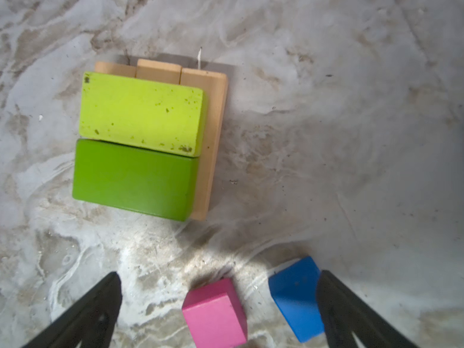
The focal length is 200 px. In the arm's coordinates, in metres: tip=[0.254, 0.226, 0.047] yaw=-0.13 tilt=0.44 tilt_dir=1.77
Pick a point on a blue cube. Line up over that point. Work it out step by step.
Blue cube: pixel (292, 284)
Where the gripper would land: (224, 250)
Offset right in the image ≈ 0.038 m
Offset up in the image ≈ -0.009 m
Image right, in the arm's axes = (cos(yaw), sin(yaw)) = (cos(-0.13), sin(-0.13)) = (0.992, -0.130)
Image up, in the arm's axes = (-sin(yaw), cos(yaw)) = (0.130, 0.992)
Move = offset right × image right + offset up × image up = 0.038 × (0.992, -0.130) + (-0.009) × (0.130, 0.992) = (0.037, -0.014) m
Target = tip + move = (0.254, 0.226) + (0.037, -0.014) = (0.291, 0.212) m
Distance to move = √(0.037² + (-0.014)²) = 0.040 m
Lined up before moving (within 0.02 m)? 0.040 ≥ 0.02, so no
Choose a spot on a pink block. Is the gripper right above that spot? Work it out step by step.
Pink block: pixel (215, 316)
Where the gripper would land: (224, 250)
Offset right in the image ≈ -0.004 m
Offset up in the image ≈ -0.029 m
Image right, in the arm's axes = (cos(yaw), sin(yaw)) = (cos(-0.13), sin(-0.13)) = (0.992, -0.130)
Image up, in the arm's axes = (-sin(yaw), cos(yaw)) = (0.130, 0.992)
Move = offset right × image right + offset up × image up = -0.004 × (0.992, -0.130) + (-0.029) × (0.130, 0.992) = (-0.008, -0.028) m
Target = tip + move = (0.254, 0.226) + (-0.008, -0.028) = (0.246, 0.198) m
Distance to move = √((-0.008)² + (-0.028)²) = 0.029 m
Lined up (within 0.02 m)? 0.029 ≥ 0.02, so no
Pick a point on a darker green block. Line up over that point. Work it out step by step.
Darker green block: pixel (137, 179)
Where the gripper would land: (224, 250)
Offset right in the image ≈ -0.039 m
Offset up in the image ≈ 0.044 m
Image right, in the arm's axes = (cos(yaw), sin(yaw)) = (cos(-0.13), sin(-0.13)) = (0.992, -0.130)
Image up, in the arm's axes = (-sin(yaw), cos(yaw)) = (0.130, 0.992)
Move = offset right × image right + offset up × image up = -0.039 × (0.992, -0.130) + 0.044 × (0.130, 0.992) = (-0.033, 0.049) m
Target = tip + move = (0.254, 0.226) + (-0.033, 0.049) = (0.221, 0.275) m
Distance to move = √((-0.033)² + 0.049²) = 0.059 m
Lined up before moving (within 0.02 m)? 0.059 ≥ 0.02, so no
